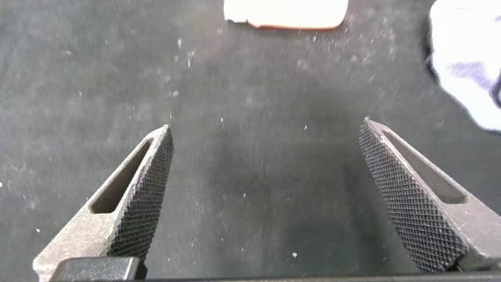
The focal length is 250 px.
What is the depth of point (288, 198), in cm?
19.4
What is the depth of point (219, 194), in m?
0.196
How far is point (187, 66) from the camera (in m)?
0.241
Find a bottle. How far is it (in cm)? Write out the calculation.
Pixel: (286, 12)
Edge pixels: (224, 14), (344, 14)
Size in pixels = 344 - 224 = 120 px
Physical size ≈ 11.7 cm
Depth = focal length · physical size / size in pixels = 250 · 11.7 / 120 = 24.4 cm
